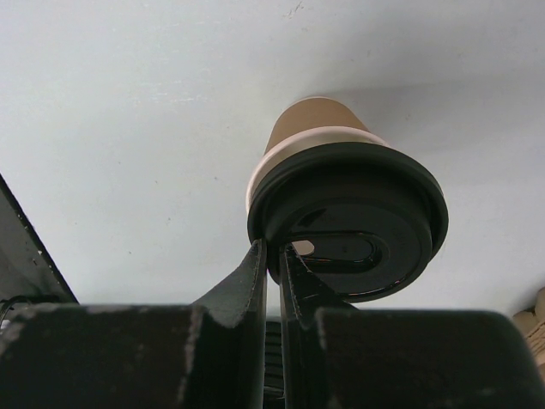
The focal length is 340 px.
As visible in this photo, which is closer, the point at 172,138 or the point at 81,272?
the point at 172,138

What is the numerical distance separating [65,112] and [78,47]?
5.1cm

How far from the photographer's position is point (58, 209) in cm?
30.2

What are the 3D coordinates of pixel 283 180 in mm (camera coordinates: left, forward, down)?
(-4, 133, -10)

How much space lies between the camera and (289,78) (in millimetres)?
229

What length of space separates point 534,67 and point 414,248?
179 mm

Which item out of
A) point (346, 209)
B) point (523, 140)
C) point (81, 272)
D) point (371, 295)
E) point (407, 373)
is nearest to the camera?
point (407, 373)

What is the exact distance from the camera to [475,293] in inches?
13.64

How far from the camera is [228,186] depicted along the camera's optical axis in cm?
28.1

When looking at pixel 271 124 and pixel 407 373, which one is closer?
pixel 407 373

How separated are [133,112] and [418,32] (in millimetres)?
203

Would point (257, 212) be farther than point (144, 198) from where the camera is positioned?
No

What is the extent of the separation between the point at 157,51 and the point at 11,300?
1.138ft

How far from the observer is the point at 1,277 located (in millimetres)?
355

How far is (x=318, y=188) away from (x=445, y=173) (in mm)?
187

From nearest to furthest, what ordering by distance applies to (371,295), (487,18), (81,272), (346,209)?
(346,209)
(371,295)
(487,18)
(81,272)

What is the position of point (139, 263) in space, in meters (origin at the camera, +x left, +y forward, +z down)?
(0.134, 0.338, 0.059)

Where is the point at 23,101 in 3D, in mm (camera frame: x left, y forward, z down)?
(183, 246, -75)

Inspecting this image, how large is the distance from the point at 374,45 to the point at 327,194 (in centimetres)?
14.2

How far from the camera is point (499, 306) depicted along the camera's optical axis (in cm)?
35.8

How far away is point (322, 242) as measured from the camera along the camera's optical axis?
0.142m

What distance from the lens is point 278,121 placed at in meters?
0.235

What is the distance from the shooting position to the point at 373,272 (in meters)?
0.148
